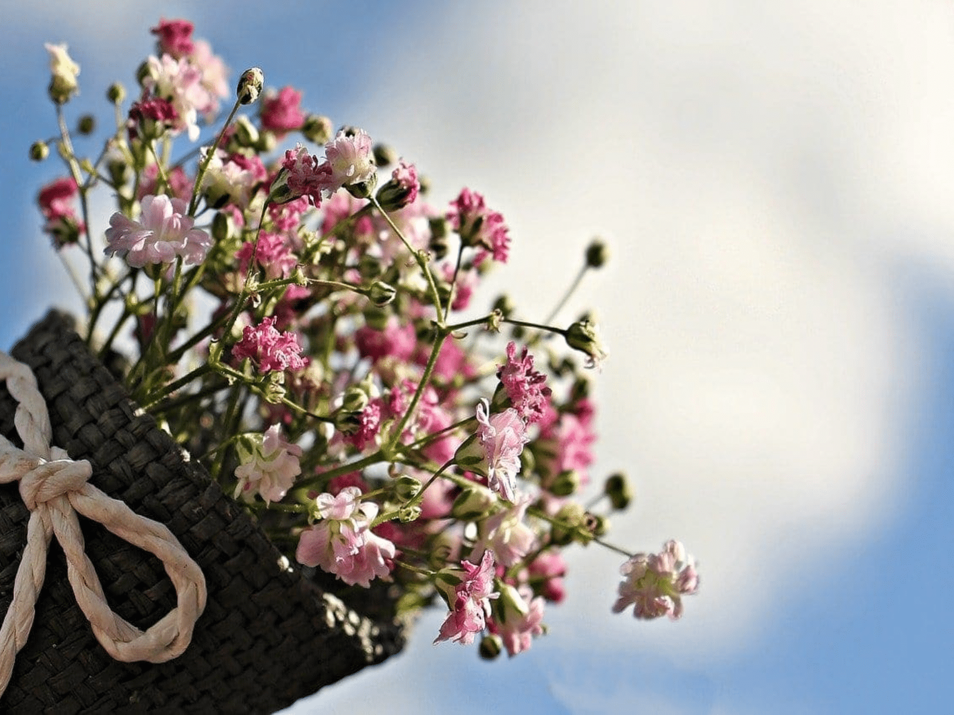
the pink flower at pixel (157,234) maximum length: 1.1 cm
depth at the pink flower at pixel (157,234): 17.3 cm
